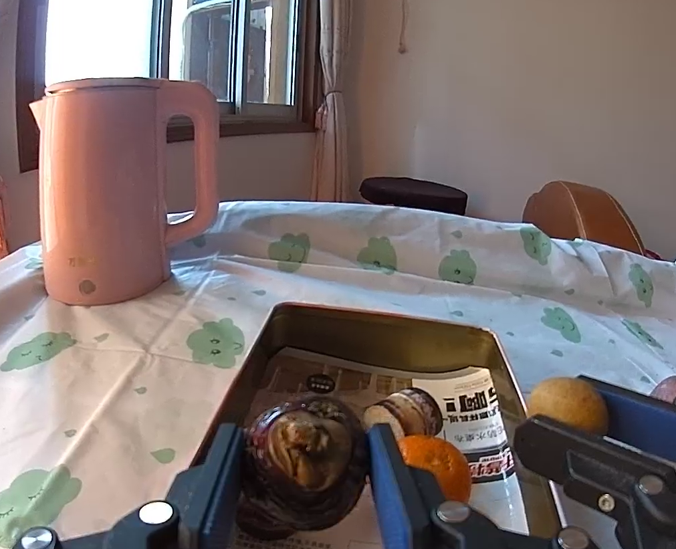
From the camera, how far is the dark shrivelled fruit near (x=301, y=463)? (Unit: mm) Leave out the unit. 95
What's the distance from my viewpoint to pixel (x=249, y=186)? (Unit: mm) Leave out the unit. 1818
Depth reading at pixel (x=34, y=484)? (Unit: mm) Leave out the unit. 144
I need to know: is pixel (x=35, y=369) nearer the camera than pixel (x=465, y=143) is? Reply YES or NO. YES.
